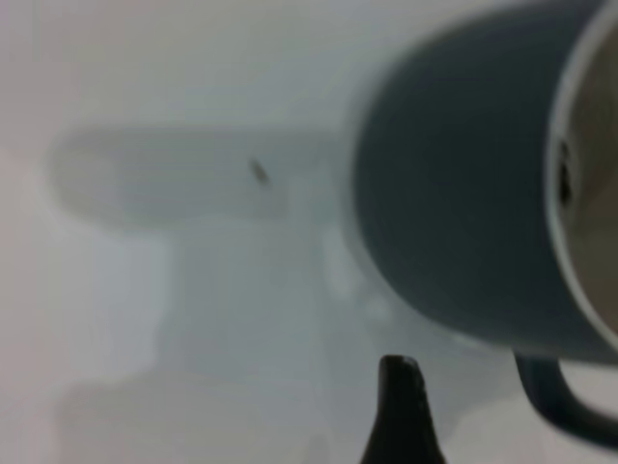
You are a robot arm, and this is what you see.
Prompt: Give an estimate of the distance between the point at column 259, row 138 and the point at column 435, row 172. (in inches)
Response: 2.5 inches

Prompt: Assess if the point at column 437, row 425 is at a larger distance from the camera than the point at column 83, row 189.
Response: yes

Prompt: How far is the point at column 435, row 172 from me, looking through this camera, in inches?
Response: 6.0 inches

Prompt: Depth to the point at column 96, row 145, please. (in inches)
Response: 6.9 inches

